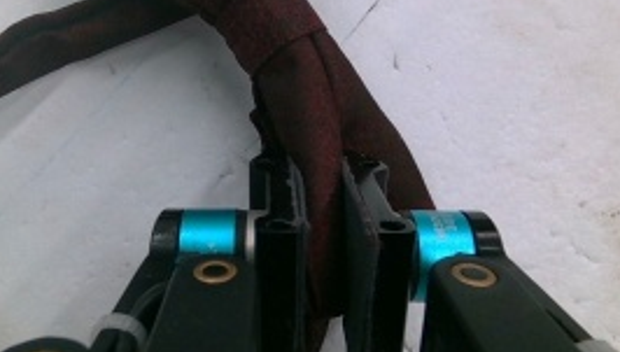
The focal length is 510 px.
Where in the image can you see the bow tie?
(283, 38)

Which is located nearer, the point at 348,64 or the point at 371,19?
the point at 348,64

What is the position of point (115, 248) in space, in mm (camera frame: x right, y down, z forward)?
(-44, 16, 111)

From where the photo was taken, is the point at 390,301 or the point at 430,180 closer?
the point at 390,301

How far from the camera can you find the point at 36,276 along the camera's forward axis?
0.107 m

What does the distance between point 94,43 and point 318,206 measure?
2.86 inches

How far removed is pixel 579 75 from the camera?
5.52 inches

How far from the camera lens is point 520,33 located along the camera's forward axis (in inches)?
5.53

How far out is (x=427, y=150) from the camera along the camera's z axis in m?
0.128

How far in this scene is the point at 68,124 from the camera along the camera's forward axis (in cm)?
11.6

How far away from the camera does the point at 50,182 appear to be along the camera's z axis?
112 millimetres

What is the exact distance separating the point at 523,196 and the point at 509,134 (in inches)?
0.64

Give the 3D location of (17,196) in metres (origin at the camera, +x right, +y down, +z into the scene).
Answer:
(-0.067, 0.005, 0.110)

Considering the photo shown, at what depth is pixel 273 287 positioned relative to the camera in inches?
3.01

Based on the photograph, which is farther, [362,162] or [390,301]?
[362,162]

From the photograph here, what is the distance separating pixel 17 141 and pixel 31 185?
1.2 cm

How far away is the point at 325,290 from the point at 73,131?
7.1cm

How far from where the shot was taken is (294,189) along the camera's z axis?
0.278 ft
